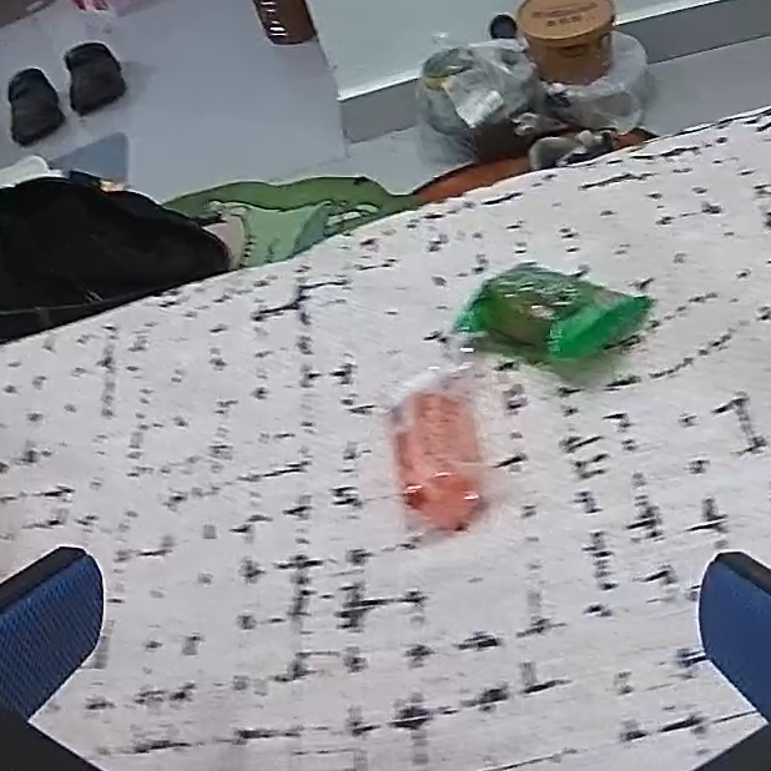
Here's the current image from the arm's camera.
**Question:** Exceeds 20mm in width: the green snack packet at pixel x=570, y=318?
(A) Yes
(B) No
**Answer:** (A) Yes

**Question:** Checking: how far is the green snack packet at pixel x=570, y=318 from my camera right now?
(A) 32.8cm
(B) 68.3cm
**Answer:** (A) 32.8cm

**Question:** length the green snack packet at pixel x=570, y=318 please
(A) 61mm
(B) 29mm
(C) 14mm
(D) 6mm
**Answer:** (A) 61mm

